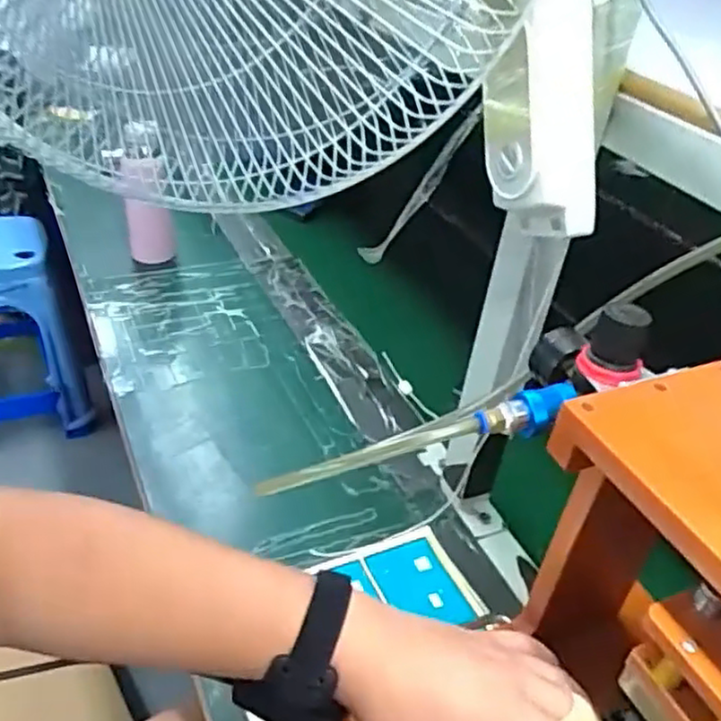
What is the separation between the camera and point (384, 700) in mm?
376

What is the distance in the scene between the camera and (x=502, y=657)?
394 millimetres

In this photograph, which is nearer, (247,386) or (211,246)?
(247,386)

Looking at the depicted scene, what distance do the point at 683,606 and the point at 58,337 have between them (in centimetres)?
164.5

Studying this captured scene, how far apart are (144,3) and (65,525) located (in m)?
0.287

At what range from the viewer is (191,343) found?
99.5 cm

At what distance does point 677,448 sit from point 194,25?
311 mm

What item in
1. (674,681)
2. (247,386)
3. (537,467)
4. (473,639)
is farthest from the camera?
(247,386)

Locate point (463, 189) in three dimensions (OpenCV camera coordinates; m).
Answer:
(0.203, -0.338, 1.406)

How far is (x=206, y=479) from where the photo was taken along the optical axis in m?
0.787

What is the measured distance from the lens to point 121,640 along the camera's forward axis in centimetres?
41.5

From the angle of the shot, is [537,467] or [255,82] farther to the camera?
[537,467]

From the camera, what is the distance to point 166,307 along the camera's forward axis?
1.050 metres

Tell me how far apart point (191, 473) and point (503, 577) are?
355mm

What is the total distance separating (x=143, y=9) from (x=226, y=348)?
26.68 inches

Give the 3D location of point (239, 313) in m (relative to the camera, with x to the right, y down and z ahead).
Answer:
(-0.181, -0.071, 1.062)

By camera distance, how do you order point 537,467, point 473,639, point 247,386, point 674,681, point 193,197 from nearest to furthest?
point 674,681
point 473,639
point 193,197
point 537,467
point 247,386

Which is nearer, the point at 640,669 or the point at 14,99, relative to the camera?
the point at 640,669

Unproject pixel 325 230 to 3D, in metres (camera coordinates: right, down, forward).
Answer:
(-0.062, -0.230, 1.244)

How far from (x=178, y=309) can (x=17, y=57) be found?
661 millimetres

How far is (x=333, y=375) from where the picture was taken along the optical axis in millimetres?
957

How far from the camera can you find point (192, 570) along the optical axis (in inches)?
16.34
